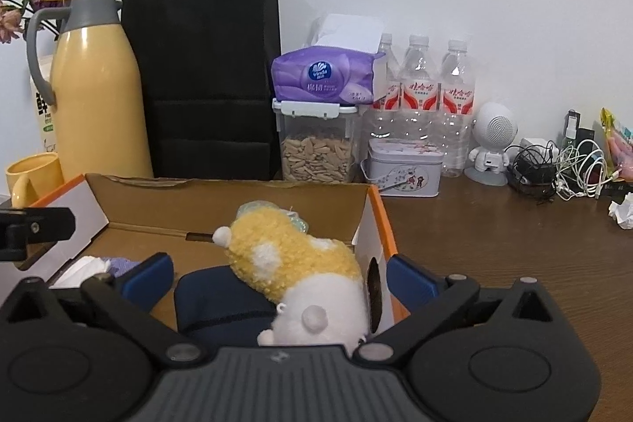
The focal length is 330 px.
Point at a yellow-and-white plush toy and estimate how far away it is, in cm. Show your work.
Pixel: (292, 257)
Edge pixels: (262, 294), (355, 254)
Size in pixels = √((355 − 262)² + (294 − 254)²) = 101 px
Real size ≈ 7.0 cm
Depth = focal length × real size ÷ size in pixels = 330 × 7.0 ÷ 101 = 22.9 cm
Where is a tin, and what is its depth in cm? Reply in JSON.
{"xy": [406, 169], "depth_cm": 41.9}
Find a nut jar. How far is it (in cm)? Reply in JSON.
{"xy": [318, 147], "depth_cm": 43.1}
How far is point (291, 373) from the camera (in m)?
0.051
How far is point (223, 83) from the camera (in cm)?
44.8
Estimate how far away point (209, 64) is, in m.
0.443
